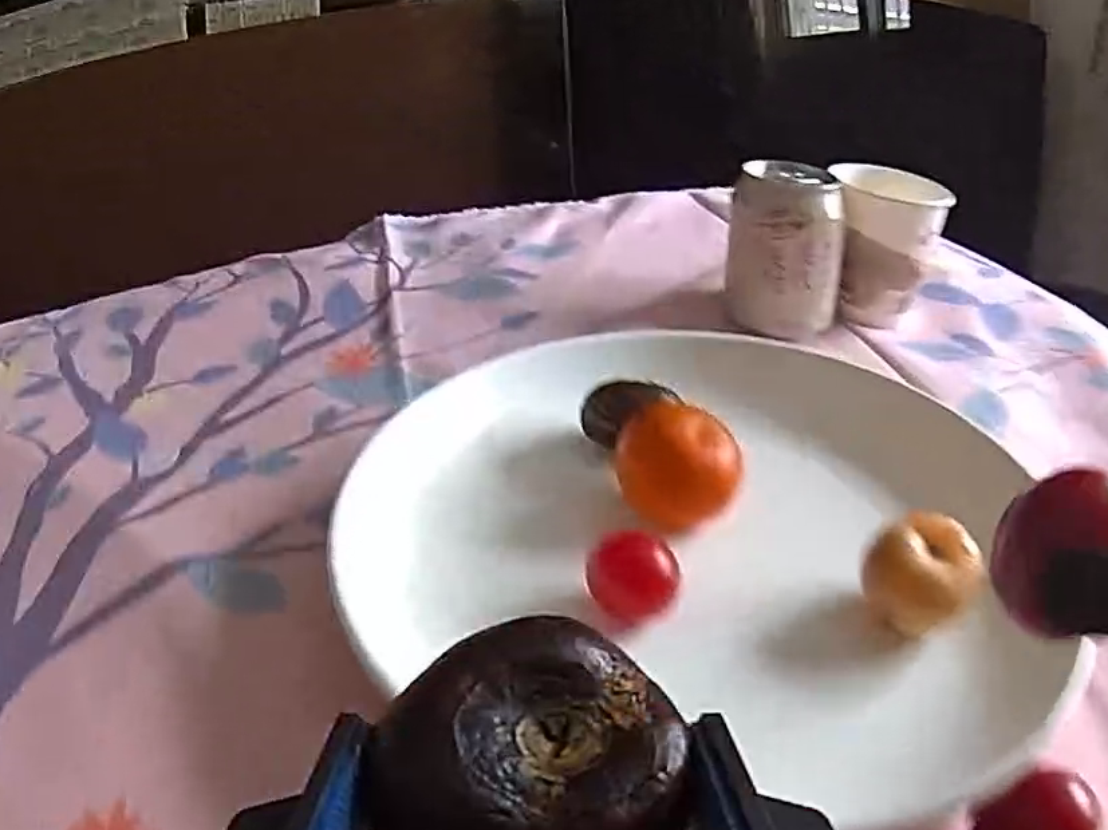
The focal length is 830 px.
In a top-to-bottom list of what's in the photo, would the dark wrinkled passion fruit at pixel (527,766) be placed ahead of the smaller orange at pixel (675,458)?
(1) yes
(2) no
2
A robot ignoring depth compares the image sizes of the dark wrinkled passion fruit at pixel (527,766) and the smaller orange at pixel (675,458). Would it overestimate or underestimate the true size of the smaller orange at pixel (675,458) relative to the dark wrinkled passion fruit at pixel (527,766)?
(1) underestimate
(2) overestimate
1
